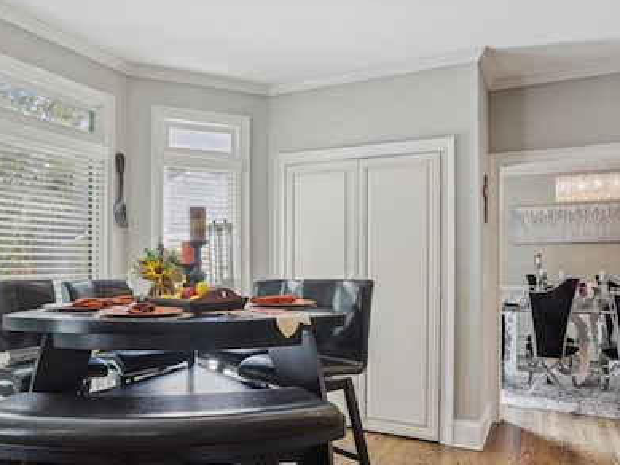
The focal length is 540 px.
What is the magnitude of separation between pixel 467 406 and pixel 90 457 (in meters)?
2.83

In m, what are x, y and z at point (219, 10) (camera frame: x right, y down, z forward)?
(-0.51, -1.22, 3.05)

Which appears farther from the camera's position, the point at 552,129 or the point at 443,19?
the point at 552,129

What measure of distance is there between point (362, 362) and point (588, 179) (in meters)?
5.73

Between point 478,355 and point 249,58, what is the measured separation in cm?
253

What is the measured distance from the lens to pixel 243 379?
2.62 meters

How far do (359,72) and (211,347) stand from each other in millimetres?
2946

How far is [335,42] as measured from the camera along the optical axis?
355 centimetres

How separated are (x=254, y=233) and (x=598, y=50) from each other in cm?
264

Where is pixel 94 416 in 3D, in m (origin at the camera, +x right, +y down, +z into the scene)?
(-0.61, 0.52, 1.46)

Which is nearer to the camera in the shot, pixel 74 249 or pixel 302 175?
pixel 74 249

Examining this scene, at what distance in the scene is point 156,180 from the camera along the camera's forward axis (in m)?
3.89

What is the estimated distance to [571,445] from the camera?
368cm

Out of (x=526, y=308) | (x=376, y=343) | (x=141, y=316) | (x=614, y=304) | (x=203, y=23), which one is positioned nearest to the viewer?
(x=141, y=316)

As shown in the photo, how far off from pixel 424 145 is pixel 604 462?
227 cm

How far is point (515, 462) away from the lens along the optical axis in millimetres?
3318

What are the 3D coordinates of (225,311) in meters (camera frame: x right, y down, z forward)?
(-0.30, 0.28, 1.89)

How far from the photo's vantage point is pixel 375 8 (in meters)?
3.10

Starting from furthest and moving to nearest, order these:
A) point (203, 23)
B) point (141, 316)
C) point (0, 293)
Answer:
point (203, 23)
point (0, 293)
point (141, 316)

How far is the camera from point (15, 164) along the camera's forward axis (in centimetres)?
302

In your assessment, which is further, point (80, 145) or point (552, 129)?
point (552, 129)

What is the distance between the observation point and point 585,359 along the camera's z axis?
5910 millimetres

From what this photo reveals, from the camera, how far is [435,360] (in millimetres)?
3713
